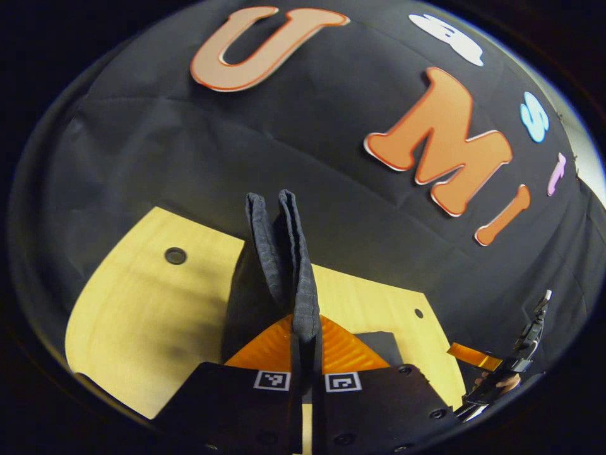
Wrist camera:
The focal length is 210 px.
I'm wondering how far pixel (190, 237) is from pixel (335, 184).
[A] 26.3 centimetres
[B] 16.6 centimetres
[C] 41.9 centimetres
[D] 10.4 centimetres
C
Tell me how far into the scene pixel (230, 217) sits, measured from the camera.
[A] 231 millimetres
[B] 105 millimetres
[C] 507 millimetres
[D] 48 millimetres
C
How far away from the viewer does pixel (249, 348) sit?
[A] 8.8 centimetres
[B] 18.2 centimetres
A
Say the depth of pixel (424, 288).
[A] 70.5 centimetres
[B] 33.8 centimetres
A
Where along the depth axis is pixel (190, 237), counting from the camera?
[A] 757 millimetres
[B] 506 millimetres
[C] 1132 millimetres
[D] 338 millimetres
B
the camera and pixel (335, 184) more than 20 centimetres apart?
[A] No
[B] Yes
B
